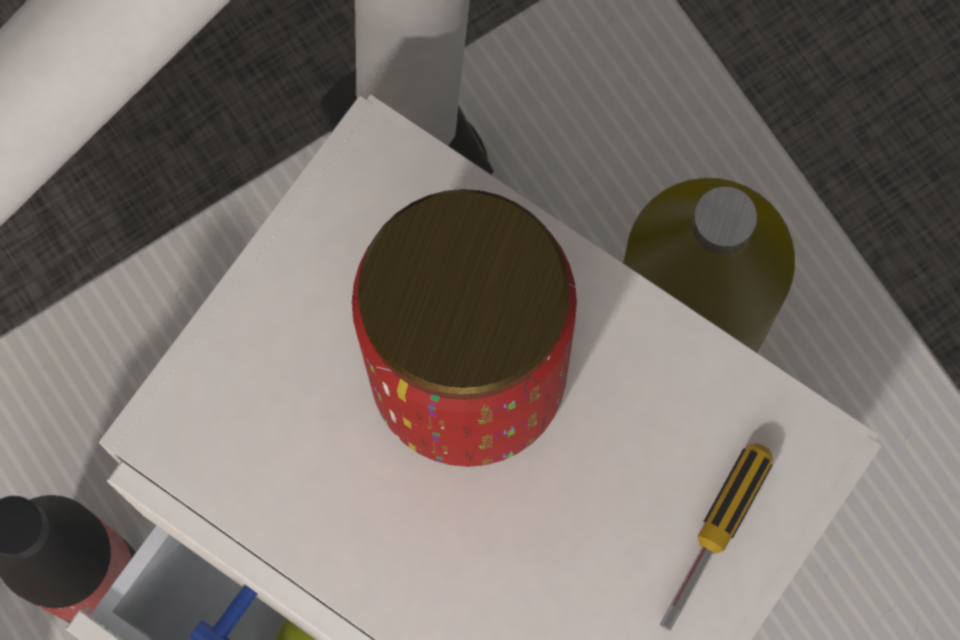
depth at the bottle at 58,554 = 1.2 m
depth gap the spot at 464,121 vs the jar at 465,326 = 0.4 m
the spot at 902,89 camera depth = 2.1 m
